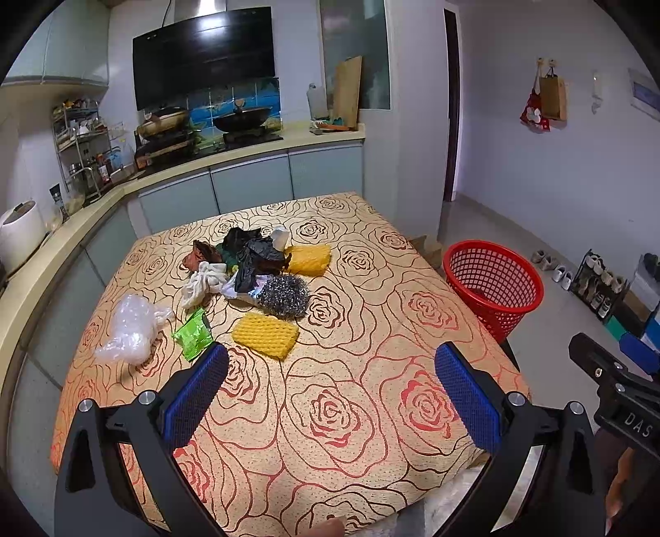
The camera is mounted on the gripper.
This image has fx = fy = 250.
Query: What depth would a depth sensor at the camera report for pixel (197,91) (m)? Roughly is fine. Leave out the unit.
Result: 1.05
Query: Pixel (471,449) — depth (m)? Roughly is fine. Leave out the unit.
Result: 0.18
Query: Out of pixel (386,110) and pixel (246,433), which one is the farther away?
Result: pixel (386,110)
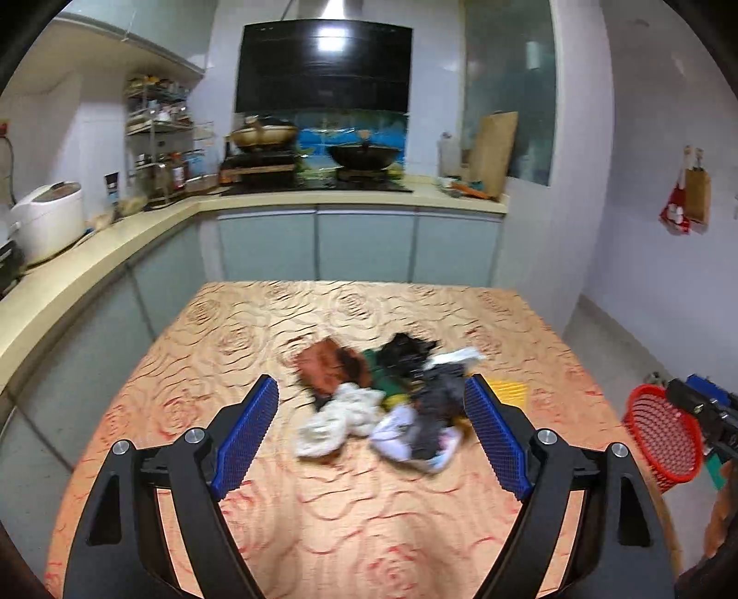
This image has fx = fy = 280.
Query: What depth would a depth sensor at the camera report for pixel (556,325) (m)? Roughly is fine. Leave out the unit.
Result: 1.05
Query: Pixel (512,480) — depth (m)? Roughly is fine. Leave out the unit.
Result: 0.06
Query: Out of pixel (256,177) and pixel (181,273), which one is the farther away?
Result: pixel (256,177)
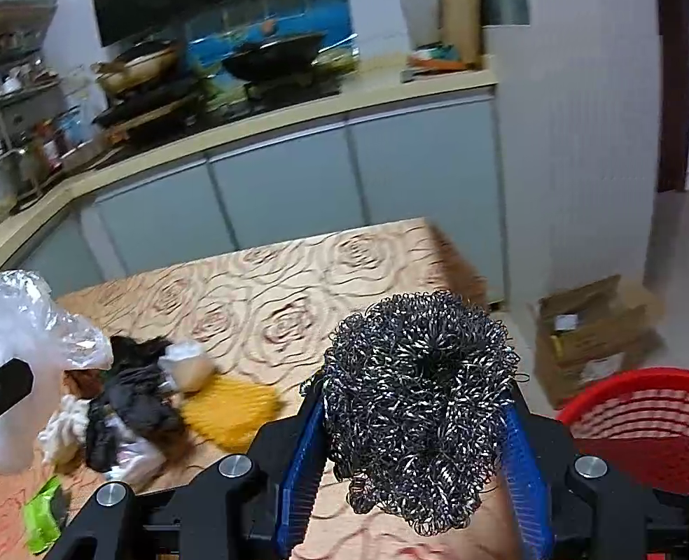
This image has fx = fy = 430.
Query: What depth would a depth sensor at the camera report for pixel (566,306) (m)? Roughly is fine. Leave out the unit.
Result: 0.99
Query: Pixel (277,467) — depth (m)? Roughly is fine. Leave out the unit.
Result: 0.08
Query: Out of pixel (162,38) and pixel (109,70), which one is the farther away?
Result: pixel (162,38)
